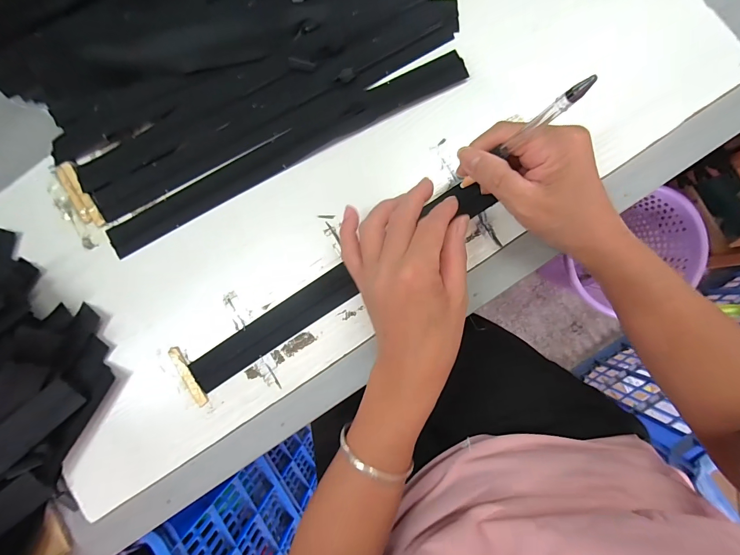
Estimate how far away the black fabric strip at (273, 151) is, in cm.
31.7
